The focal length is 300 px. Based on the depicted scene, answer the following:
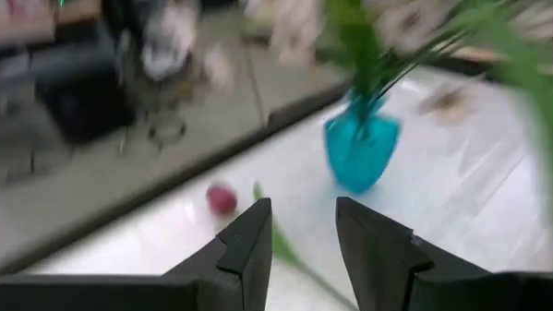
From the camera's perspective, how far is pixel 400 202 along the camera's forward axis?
0.38 meters

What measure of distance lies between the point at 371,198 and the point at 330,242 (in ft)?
0.30

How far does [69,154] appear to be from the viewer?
2075 mm

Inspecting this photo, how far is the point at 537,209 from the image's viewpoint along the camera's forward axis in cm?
36.1

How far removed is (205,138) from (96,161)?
2.431ft

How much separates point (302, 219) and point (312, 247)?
0.04 m

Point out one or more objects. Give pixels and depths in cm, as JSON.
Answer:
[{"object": "blue vase", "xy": [362, 150], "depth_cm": 35.2}, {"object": "dark maroon tulip", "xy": [222, 199], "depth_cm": 36.5}]

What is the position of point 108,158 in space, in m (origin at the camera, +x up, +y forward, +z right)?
(-0.019, 2.034, -1.154)

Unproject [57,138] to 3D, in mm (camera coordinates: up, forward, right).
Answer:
(122, 2165, -1606)

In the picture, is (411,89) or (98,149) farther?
(98,149)

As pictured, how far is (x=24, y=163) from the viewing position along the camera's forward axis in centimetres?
199.3

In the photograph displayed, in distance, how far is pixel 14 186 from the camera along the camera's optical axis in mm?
1826

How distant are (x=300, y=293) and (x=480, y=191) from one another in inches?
10.99

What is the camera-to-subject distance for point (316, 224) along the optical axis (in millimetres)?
362

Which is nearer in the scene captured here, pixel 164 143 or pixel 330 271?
pixel 330 271

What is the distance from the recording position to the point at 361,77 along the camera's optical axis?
0.963 feet

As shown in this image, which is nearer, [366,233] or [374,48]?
[366,233]

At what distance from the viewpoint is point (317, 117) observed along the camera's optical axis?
572mm
